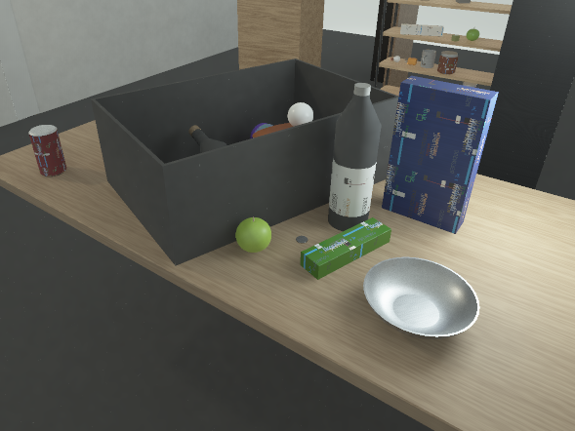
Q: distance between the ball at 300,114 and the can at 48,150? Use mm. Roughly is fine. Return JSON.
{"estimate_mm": 639}
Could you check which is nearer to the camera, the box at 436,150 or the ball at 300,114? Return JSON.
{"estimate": "box"}
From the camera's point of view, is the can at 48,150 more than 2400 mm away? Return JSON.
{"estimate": false}
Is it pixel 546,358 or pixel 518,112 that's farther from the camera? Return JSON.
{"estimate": "pixel 518,112"}
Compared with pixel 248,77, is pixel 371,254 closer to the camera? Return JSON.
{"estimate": true}
